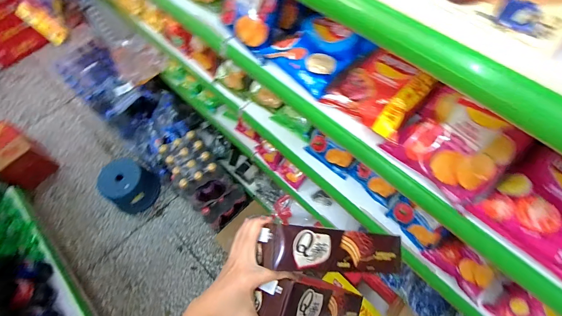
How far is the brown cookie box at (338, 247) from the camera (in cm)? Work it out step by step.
Opposite edges: (259, 245), (401, 259)
True size ≈ 21.2 cm
Apparent size = sqrt((401 - 259)^2 + (259 - 245)^2) = 143 px
Focal length ≈ 290 px
Depth = focal length * true size / apparent size = 290 * 21.2 / 143 = 43.0 cm
